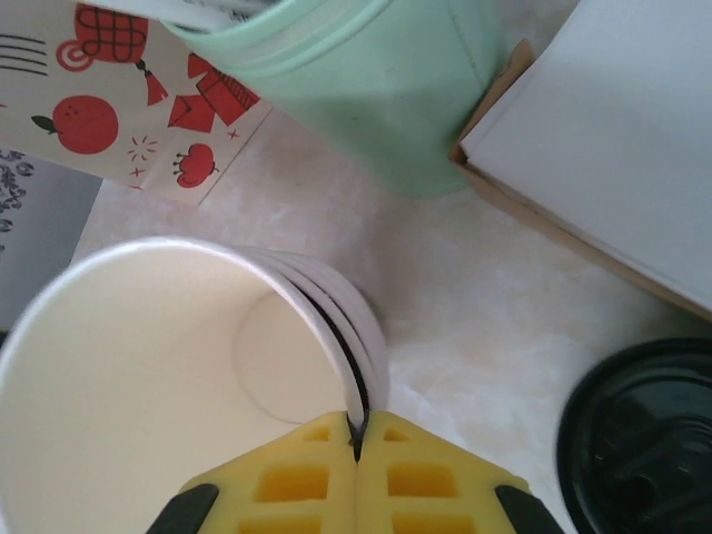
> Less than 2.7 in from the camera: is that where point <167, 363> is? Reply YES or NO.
NO.
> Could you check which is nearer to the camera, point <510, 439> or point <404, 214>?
Point <510, 439>.
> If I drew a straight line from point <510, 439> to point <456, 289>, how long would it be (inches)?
3.2 in.
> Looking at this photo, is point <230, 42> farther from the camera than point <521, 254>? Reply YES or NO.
NO.
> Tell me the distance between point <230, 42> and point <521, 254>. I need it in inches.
6.6 in.
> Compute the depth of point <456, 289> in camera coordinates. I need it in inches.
9.5 in.
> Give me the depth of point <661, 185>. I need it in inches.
6.4 in.
